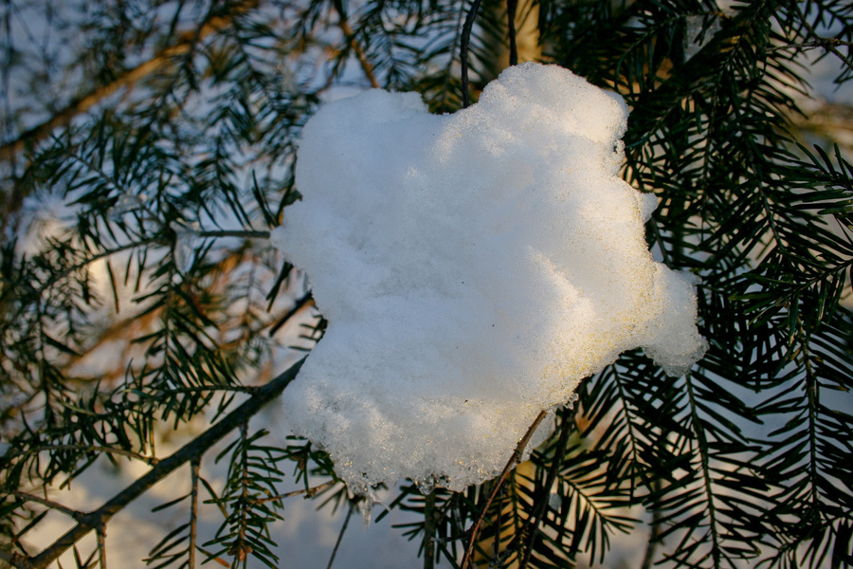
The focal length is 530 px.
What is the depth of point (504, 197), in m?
0.197
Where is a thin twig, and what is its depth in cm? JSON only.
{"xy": [298, 492], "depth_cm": 21.7}
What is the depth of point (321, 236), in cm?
21.6
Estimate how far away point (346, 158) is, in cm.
21.8
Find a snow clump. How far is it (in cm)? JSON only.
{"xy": [469, 272], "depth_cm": 19.4}
